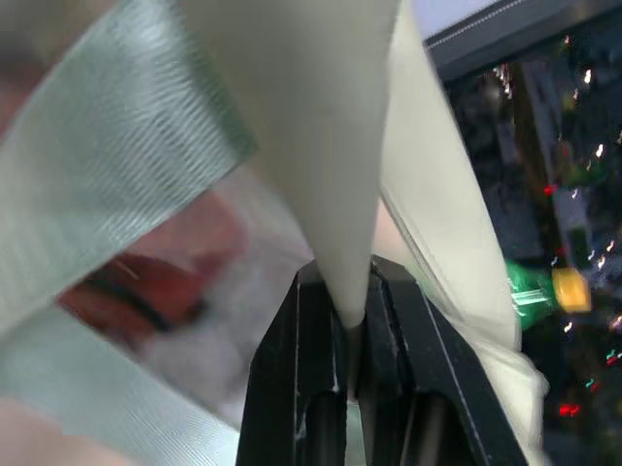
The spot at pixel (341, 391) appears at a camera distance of sixty-one millimetres.
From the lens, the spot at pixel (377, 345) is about sixty-five millimetres away.
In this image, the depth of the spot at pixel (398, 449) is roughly sixty-four millimetres.
